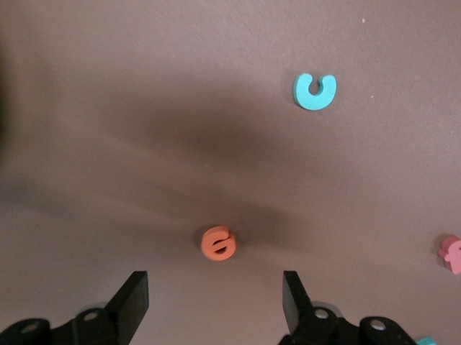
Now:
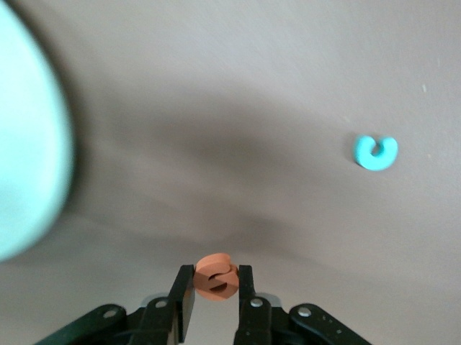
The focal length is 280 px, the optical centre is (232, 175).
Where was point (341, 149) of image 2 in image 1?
[280, 89]
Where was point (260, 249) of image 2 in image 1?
[203, 201]
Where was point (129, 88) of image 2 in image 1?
[45, 20]
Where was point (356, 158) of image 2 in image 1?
[295, 99]
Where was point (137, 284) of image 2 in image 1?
[79, 242]
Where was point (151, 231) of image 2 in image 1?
[87, 184]
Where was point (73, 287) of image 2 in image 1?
[10, 247]
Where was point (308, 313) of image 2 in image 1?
on the gripper
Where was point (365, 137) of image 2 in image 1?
[304, 75]
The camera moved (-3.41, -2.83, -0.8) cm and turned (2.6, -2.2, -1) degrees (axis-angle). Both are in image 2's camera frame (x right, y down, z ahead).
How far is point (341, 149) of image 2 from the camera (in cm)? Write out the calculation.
Same point in image 1: (280, 89)
Lens distortion: small
With the camera's turn undone = (280, 89) rotated by (-2.6, 2.2, 1) degrees = (292, 103)
Parallax in x = 292 - 341 = -49 px
Pixels from centre = 292 - 232 = 60 px
Depth = (focal length * move right - pixels from centre * move ahead) / parallax = (280 * (-3.41) - 60 * (-0.8)) / (-49) = (-954.8 - (-48)) / (-49) = -906.8 / (-49) = 18.5 cm
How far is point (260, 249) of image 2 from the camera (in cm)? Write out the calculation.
Same point in image 1: (203, 201)
Lens distortion: small
With the camera's turn undone = (203, 201) rotated by (-2.6, 2.2, 1) degrees = (213, 213)
Parallax in x = 213 - 260 = -47 px
Pixels from centre = 213 - 232 = -19 px
Depth = (focal length * move right - pixels from centre * move ahead) / parallax = (280 * (-3.41) - (-19) * (-0.8)) / (-47) = (-954.8 - 15.2) / (-47) = -970 / (-47) = 20.6 cm
